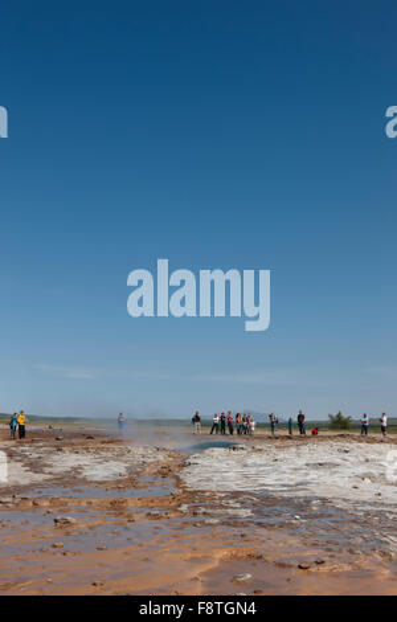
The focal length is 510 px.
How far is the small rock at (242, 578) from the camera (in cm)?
634.8
